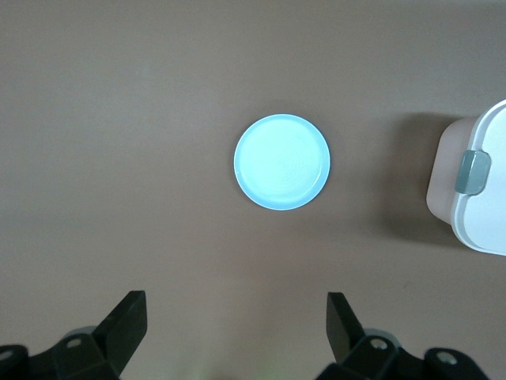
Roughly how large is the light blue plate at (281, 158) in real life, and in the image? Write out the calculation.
True size ≈ 18.5 cm
Edges: (248, 196), (315, 128)
Size in the image = √((315 − 248)² + (196 − 128)²) = 95 px
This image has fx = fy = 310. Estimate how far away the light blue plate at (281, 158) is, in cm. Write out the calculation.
Distance from the camera = focal length × true size ÷ size in the image = 310 × 18.5 ÷ 95 = 60.4 cm
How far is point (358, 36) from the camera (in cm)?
56.6
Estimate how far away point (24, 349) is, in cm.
10.2
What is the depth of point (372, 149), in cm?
60.1
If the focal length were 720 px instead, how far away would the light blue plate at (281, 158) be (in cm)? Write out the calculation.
Distance from the camera = focal length × true size ÷ size in the image = 720 × 18.5 ÷ 95 = 140.2 cm
